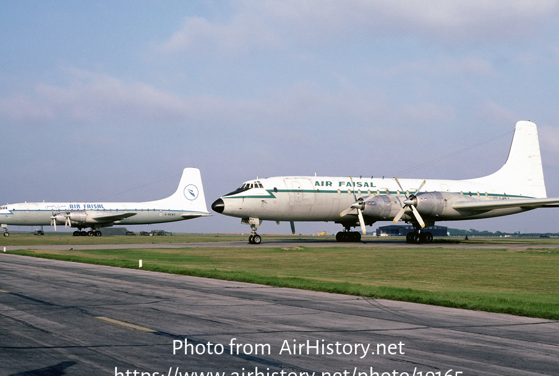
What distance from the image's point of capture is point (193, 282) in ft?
66.8

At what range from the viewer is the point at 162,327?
426 inches

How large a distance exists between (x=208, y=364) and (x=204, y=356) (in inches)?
20.2

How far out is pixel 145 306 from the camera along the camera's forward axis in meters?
13.9

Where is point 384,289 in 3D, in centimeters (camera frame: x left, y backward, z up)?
(-337, -1767, -326)

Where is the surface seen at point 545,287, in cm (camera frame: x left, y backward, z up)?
(-951, -1956, -356)

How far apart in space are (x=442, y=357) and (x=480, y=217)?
50.2 meters

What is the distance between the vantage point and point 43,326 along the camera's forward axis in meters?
11.0

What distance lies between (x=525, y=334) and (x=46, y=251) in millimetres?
39164

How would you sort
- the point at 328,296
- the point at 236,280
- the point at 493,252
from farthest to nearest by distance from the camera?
the point at 493,252 → the point at 236,280 → the point at 328,296

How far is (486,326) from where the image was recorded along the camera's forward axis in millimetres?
11841

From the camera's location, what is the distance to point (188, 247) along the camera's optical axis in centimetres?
4861

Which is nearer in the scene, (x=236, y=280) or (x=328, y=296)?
(x=328, y=296)

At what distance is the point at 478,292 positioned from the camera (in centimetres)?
1793

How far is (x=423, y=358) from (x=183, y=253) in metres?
31.9

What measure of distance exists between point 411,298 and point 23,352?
1066 cm

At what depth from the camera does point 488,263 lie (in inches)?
1164

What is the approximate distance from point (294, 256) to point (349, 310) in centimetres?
2147

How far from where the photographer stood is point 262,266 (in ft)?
94.3

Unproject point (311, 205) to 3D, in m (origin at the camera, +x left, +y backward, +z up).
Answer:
(-2.94, -49.89, -1.63)

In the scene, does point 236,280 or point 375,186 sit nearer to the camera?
point 236,280

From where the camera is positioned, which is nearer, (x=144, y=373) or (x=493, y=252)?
(x=144, y=373)

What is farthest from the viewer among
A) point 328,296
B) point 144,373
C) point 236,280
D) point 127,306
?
point 236,280
